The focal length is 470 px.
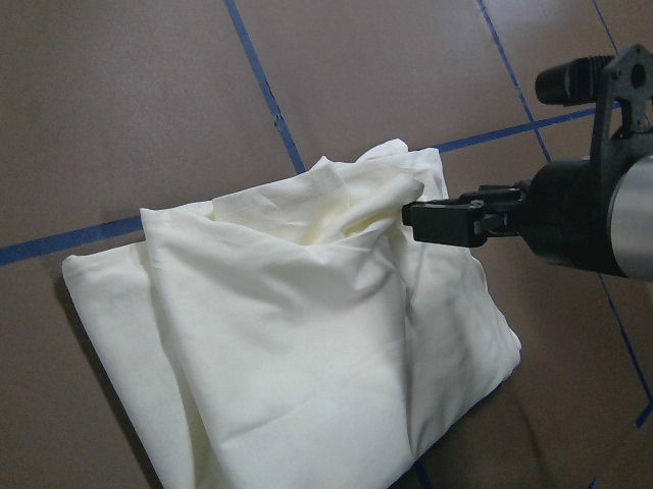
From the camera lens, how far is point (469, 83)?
0.58 meters

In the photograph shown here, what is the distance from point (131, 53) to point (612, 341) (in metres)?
0.62

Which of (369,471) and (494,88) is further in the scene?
(494,88)

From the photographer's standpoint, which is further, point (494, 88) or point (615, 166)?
point (494, 88)

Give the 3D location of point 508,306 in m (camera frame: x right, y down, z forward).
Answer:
(0.193, 0.063, 0.506)

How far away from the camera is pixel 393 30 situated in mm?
524

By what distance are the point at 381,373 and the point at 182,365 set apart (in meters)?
0.14

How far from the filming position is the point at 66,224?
0.29 metres

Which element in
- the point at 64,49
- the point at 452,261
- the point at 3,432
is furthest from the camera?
the point at 452,261

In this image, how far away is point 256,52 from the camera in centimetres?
41.0

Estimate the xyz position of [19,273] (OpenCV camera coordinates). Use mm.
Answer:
(-176, 15, 271)

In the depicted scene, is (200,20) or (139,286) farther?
(200,20)

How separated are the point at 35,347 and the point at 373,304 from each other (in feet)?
0.75

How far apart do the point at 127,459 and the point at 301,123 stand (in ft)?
0.94

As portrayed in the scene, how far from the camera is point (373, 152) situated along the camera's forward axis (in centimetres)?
43.6

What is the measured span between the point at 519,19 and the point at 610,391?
530 mm

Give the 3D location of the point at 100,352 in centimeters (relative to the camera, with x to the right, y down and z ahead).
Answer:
(-13.1, 6.1, 27.4)

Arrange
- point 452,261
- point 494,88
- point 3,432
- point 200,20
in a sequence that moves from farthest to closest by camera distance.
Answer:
point 494,88, point 452,261, point 200,20, point 3,432

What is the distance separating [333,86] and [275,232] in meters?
0.19

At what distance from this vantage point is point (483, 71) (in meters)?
0.60

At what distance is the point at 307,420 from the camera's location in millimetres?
304

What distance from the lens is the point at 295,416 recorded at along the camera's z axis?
0.30 meters

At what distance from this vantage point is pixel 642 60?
25.3 cm
